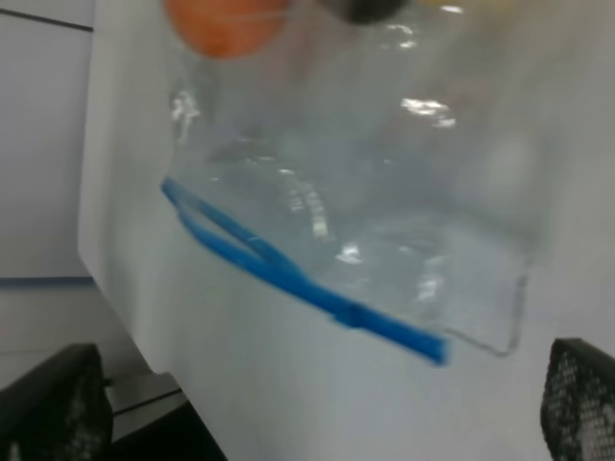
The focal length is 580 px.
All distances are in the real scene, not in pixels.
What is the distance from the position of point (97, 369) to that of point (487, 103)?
18.9 centimetres

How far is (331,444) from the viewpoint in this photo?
0.326 meters

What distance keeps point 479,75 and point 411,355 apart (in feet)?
0.423

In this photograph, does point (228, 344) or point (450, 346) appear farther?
point (228, 344)

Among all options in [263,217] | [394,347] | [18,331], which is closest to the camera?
[394,347]

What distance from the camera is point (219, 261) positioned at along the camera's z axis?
1.473ft

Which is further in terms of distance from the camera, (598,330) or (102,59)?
(102,59)

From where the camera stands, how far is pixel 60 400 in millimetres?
107

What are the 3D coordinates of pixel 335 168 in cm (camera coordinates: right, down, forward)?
(1.5, -3.5, 32.9)

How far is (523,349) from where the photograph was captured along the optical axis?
224mm

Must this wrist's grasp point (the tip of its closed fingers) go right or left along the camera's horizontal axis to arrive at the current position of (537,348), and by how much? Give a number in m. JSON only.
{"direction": "right", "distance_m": 0.082}

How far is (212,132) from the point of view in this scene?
466 millimetres

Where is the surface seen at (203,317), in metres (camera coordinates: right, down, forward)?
(-0.086, 0.069, 0.472)

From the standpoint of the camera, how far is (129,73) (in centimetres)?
64.2

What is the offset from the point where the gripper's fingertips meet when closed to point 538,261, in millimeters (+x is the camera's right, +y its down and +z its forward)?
(83, -19, 101)

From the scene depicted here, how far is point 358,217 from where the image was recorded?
12.20 inches

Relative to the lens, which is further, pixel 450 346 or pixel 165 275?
pixel 165 275

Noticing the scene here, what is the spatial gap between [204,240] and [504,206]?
288 millimetres

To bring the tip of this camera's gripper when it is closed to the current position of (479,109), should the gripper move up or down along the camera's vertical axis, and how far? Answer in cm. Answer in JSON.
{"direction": "up", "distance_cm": 8.1}

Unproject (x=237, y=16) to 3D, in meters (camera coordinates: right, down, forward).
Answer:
(-0.050, -0.150, 0.412)

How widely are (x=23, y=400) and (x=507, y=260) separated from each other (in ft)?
0.608

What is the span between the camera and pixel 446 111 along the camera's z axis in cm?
26.4

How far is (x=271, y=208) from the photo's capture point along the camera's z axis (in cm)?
38.8

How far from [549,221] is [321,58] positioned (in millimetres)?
180

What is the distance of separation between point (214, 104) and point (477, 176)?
272 mm

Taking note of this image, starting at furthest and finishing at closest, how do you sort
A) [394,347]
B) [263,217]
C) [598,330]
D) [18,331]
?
[18,331] > [263,217] > [394,347] > [598,330]

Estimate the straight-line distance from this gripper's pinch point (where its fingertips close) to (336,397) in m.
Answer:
0.211
